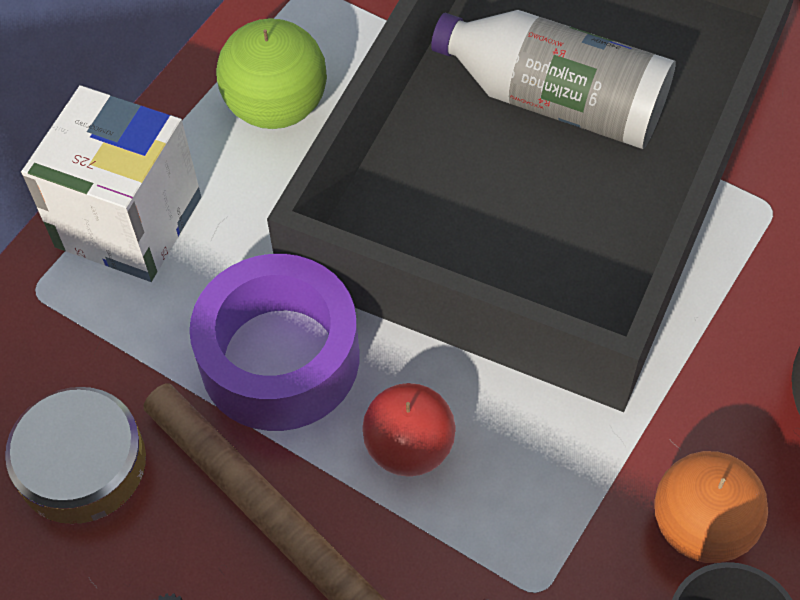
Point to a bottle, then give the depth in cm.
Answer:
(561, 72), 98.1 cm

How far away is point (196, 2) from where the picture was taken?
5.246 ft

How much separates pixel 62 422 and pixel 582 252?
1.236 ft

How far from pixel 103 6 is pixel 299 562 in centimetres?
79.5

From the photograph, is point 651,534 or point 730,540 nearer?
point 730,540

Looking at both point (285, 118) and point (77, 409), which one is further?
point (285, 118)

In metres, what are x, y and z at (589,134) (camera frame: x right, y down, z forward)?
(0.142, -0.124, 1.027)

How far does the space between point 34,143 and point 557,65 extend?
0.675 meters

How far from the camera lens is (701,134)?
1025 millimetres

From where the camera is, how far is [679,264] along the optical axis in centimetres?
89.5

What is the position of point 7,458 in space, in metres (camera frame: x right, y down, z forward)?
(-0.250, 0.101, 0.871)

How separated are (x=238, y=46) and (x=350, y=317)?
23.0 centimetres

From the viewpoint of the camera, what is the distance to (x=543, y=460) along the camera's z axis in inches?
35.33

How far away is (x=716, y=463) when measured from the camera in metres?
0.830

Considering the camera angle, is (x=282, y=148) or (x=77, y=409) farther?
(x=282, y=148)

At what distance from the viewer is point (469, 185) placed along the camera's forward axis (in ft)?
3.300

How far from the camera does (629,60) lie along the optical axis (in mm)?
976

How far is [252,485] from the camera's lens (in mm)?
866
